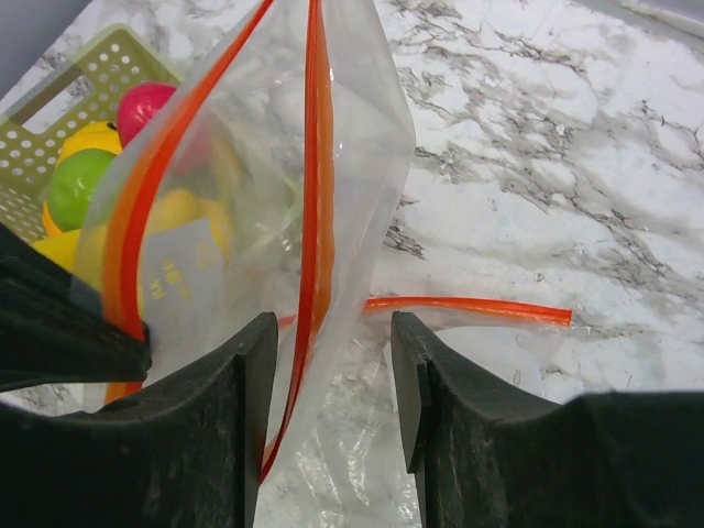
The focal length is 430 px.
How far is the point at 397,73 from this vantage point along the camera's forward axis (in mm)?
458

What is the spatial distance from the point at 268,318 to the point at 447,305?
0.271 meters

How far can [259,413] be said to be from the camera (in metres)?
0.111

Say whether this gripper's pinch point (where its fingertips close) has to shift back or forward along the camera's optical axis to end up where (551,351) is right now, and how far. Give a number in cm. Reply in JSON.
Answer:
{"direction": "forward", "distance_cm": 21.2}

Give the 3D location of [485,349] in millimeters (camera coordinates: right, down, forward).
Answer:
(93, 59, 305)

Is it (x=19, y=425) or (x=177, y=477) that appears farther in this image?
(x=177, y=477)

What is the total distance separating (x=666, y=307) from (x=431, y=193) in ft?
0.729

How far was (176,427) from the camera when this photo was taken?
0.062 meters

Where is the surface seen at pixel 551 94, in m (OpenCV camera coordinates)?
(0.197, -0.171, 0.428)

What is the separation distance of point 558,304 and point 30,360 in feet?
1.207

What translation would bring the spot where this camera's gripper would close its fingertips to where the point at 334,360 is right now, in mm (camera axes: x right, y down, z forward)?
(-10, 65, 236)

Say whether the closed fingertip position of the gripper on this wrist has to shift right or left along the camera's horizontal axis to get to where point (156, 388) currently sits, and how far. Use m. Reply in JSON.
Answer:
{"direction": "left", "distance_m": 0.031}

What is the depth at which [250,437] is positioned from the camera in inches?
3.95

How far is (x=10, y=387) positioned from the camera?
0.402 ft

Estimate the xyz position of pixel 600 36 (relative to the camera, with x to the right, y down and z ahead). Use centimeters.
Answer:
(25.2, -23.5, 43.8)

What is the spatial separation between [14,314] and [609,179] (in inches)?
17.37

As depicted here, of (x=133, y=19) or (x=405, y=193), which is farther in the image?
(x=133, y=19)

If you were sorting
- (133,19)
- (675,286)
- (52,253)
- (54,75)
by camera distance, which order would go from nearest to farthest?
(52,253)
(675,286)
(54,75)
(133,19)

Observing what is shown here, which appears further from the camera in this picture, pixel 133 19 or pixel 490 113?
pixel 133 19

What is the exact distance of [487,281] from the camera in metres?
0.386

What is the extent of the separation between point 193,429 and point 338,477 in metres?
0.329

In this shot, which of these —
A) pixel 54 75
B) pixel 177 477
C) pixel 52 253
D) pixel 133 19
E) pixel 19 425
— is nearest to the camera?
pixel 19 425

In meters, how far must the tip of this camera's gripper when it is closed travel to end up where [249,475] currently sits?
0.061

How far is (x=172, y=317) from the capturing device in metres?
0.135

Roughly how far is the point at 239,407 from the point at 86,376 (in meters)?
0.063

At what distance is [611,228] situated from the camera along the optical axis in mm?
383

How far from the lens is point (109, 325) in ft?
0.397
